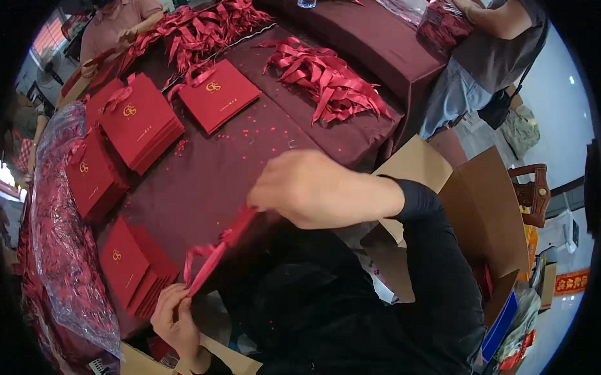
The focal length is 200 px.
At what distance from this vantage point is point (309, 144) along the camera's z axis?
1.242 feet

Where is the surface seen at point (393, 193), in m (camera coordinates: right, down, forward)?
(0.106, 0.007, 0.209)

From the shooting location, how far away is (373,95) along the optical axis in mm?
411

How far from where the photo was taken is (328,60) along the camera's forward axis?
393mm

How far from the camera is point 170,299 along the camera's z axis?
183 millimetres

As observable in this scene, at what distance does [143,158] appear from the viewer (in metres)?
0.296

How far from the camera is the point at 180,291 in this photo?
0.195m

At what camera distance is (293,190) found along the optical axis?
17.1 centimetres

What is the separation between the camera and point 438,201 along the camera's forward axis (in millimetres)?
274

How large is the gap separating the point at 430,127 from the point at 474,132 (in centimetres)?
132.1

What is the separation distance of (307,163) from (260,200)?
5.6 centimetres

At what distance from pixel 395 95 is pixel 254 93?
0.365m

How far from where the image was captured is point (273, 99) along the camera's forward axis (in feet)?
1.312

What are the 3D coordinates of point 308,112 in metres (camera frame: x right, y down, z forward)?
(0.016, -0.159, 0.398)

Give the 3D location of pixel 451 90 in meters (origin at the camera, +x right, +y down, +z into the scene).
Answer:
(0.577, -0.372, 0.517)

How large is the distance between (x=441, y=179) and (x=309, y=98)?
18.13 inches
